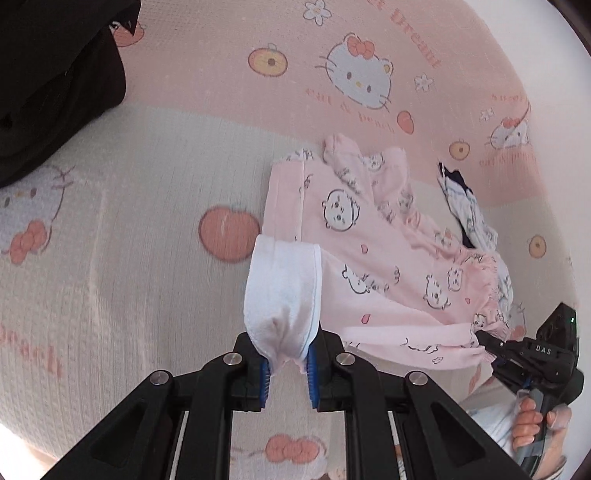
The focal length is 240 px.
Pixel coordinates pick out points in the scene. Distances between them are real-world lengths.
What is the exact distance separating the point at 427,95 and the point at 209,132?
517mm

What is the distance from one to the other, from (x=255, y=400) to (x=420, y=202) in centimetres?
40.0

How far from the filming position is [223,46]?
10.86 inches

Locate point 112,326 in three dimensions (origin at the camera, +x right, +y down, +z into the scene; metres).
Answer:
(-0.132, 0.061, 0.126)

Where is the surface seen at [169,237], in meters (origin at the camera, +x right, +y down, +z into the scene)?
(-0.102, -0.003, 0.174)

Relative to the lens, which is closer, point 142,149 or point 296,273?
point 296,273

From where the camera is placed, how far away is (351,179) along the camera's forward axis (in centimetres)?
27.1

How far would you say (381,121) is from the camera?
427mm

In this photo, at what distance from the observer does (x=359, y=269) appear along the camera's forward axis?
23.1cm

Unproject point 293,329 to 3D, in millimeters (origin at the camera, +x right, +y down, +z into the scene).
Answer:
(-1, 36, 92)

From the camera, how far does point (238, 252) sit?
0.644 feet

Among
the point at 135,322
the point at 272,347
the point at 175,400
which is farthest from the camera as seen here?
the point at 135,322

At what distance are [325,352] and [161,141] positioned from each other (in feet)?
0.790

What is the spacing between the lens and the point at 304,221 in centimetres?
22.1

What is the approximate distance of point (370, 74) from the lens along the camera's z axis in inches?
15.08

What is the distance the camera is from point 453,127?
1.590 feet

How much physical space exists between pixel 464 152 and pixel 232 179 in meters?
0.645

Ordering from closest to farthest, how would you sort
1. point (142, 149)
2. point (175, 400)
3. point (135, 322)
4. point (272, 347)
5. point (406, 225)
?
point (175, 400) < point (272, 347) < point (135, 322) < point (142, 149) < point (406, 225)

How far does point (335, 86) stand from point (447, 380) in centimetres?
51.6

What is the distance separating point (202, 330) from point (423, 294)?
0.241 m

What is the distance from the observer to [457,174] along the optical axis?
1.587ft

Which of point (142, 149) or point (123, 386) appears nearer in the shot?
point (123, 386)

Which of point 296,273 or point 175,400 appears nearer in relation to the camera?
point 175,400
